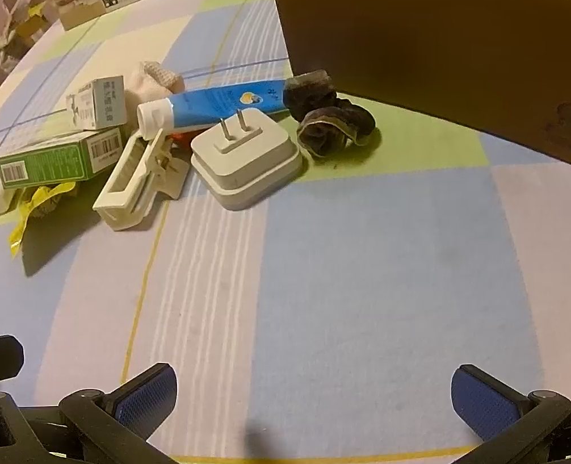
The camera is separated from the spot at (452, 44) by 24.1 centimetres.
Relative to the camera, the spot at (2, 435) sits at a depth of 6.9 centimetres.
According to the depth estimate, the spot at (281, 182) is 28.3 centimetres from the camera.
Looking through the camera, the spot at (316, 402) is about 19.1 centimetres away.
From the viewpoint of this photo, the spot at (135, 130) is 32.1 centimetres away.
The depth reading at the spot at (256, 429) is 18.8 centimetres.
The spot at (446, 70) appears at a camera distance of 26.0 centimetres.
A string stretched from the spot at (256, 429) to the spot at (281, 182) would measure 15.9 centimetres.
